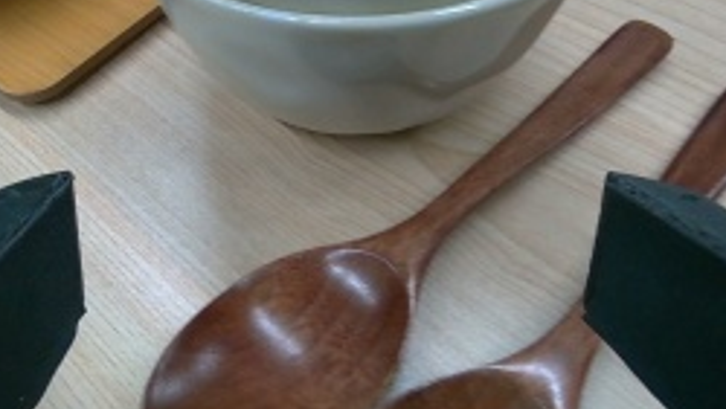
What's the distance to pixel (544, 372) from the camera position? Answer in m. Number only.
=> 0.143
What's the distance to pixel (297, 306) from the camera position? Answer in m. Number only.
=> 0.140
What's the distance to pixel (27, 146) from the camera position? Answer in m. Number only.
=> 0.182
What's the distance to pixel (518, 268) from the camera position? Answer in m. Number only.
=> 0.165
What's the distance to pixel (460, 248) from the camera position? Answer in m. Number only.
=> 0.167
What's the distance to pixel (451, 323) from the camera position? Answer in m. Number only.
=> 0.157
